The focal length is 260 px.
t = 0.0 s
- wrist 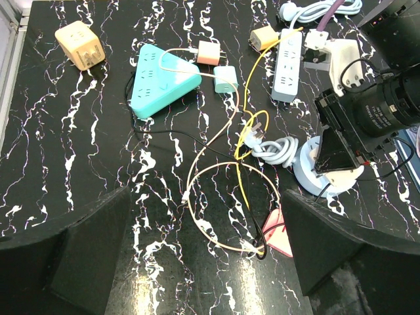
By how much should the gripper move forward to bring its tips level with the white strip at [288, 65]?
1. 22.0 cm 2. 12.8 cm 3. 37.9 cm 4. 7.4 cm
3.

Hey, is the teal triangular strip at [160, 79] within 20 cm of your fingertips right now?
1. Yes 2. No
2.

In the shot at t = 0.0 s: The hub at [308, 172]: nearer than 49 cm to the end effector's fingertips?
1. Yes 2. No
1.

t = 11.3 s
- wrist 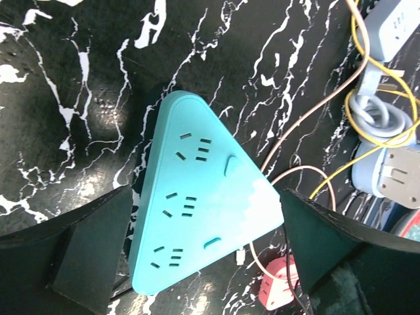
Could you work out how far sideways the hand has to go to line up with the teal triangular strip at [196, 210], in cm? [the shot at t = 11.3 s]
0.8 cm to the left

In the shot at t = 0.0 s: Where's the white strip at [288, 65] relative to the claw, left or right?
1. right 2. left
1.

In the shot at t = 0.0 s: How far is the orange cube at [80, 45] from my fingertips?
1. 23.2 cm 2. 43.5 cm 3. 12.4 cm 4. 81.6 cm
2.

